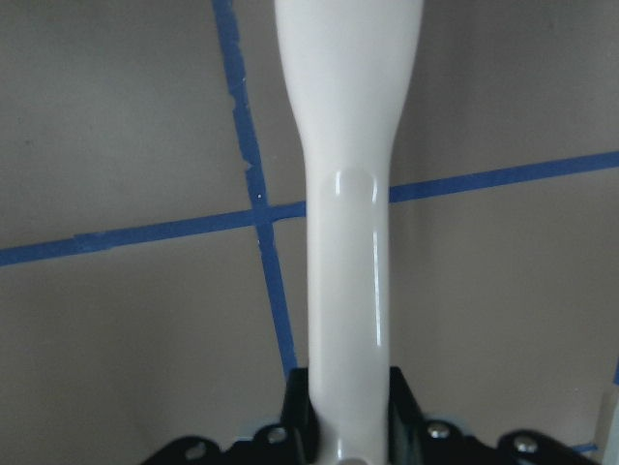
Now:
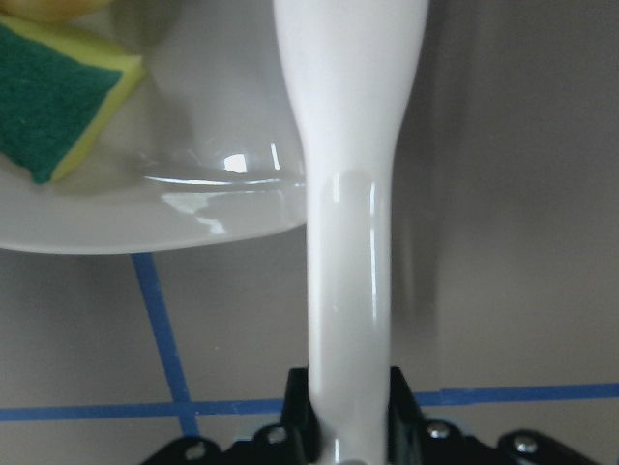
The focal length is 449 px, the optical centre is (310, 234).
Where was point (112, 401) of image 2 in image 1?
out of view
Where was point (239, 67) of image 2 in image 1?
out of view
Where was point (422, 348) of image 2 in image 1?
[47, 187]
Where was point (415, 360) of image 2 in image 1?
[45, 201]
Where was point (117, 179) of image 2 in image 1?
out of view
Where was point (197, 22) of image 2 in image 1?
out of view
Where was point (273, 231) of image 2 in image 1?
out of view
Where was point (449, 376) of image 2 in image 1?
[85, 216]
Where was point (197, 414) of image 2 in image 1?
out of view
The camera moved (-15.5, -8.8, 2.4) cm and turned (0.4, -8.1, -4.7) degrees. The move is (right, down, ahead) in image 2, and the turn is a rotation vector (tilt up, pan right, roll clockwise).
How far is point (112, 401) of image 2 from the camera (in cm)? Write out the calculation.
Same point in image 1: out of view, so can't triangulate
Estimated depth ≈ 24.7 cm
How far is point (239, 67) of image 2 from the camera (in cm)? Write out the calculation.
Same point in image 1: out of view, so can't triangulate
Estimated depth ≈ 15.4 cm
